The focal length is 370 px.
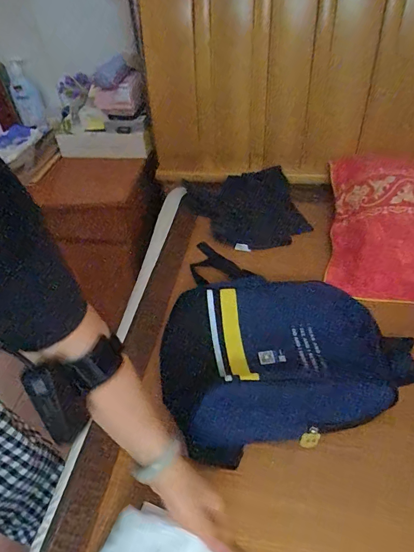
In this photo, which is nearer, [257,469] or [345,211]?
[257,469]

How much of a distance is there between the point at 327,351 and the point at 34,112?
1107 millimetres

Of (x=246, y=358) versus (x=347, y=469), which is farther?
(x=246, y=358)

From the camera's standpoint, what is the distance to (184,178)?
41.73 inches

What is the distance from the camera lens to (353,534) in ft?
1.596

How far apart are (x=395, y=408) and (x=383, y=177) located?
0.520m

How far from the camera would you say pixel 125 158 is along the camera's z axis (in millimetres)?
1041

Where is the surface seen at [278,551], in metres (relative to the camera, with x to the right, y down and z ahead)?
(0.093, 0.355, 0.472)

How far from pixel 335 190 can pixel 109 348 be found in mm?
720

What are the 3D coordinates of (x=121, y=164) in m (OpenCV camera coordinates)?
(-0.239, -0.310, 1.044)

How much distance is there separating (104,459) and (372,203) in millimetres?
715

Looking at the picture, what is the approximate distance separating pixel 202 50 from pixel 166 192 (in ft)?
1.193

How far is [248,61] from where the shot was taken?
998mm

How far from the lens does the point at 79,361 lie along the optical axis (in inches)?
13.15

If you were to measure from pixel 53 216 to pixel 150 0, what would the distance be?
0.632 metres

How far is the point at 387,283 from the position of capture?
73.9 cm

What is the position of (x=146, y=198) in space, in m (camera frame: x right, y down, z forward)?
(-0.174, -0.221, 1.074)

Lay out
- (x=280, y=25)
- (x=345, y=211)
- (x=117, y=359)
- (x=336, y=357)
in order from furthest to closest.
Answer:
(x=280, y=25) > (x=345, y=211) > (x=336, y=357) > (x=117, y=359)

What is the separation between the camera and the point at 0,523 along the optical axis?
620 mm

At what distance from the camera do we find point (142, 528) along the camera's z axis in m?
0.394

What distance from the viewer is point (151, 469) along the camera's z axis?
1.210ft

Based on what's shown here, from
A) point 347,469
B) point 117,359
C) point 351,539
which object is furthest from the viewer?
point 347,469
